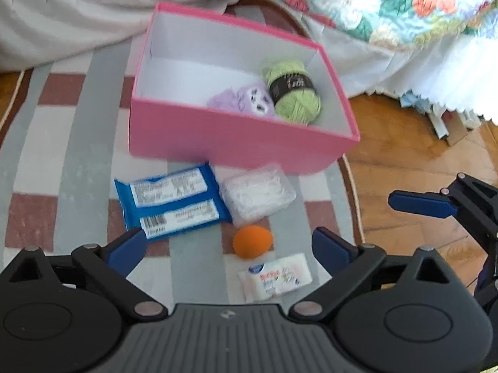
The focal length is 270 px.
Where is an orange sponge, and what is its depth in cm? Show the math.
Position in the image: (252, 241)
Edges: (251, 224), (254, 259)
Size in the image = sqrt((254 - 251)^2 + (259 - 224)^2) = 35 px
Physical size: about 4.1 cm
Distance from the camera = focal length * physical size / size in the image = 270 * 4.1 / 35 = 31.6 cm
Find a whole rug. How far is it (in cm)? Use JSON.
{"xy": [53, 161], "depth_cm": 28.9}
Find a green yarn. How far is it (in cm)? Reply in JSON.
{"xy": [293, 95], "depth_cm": 38.5}
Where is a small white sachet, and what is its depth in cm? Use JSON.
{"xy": [277, 279], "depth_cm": 29.3}
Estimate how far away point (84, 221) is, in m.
0.273
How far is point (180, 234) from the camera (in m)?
0.304
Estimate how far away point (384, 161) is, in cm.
51.3
